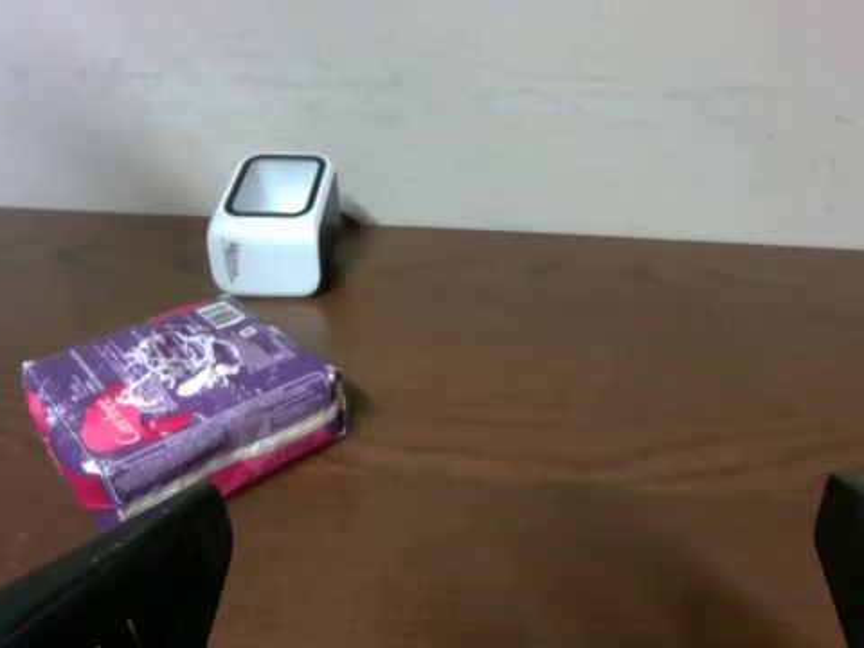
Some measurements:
Should a stitched panorama frame go on the right or left edge to reveal more space on the side of the gripper opposite the printed barcode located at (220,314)?
right
Scanning sideways across the image, starting from which edge, right or left, would the printed barcode turn up later?
right
To grab the purple packet located at (191,398), should the operator jog the gripper to the left or right, as seen in the camera image?
left
